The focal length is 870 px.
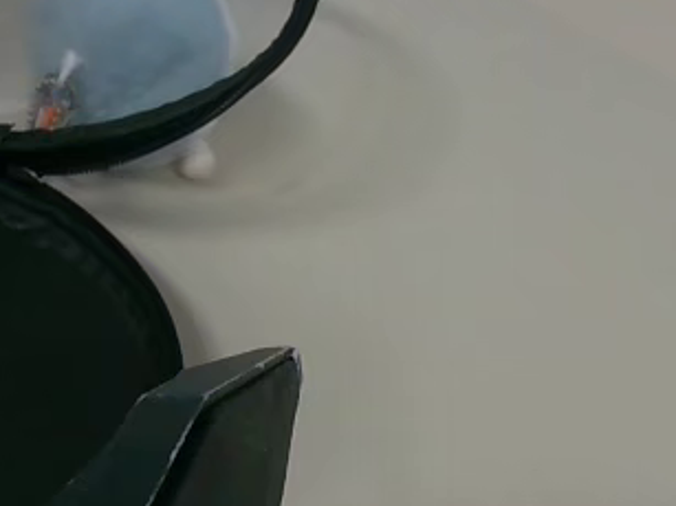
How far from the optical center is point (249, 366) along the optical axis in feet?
0.31

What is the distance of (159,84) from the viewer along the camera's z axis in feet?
0.98

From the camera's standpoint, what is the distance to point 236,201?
337 millimetres

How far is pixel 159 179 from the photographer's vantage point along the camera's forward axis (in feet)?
1.11

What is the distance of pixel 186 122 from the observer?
28.7cm

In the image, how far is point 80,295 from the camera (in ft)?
0.87

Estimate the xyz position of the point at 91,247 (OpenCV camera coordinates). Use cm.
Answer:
(-7.3, -0.1, 27.3)

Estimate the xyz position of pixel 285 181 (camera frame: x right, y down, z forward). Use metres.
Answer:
(-0.020, -0.028, 0.349)

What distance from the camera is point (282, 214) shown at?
0.34m

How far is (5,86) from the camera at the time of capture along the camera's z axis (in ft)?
0.98

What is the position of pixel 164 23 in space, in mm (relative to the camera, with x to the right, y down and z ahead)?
(-58, -78, 308)

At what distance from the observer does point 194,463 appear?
0.07 meters
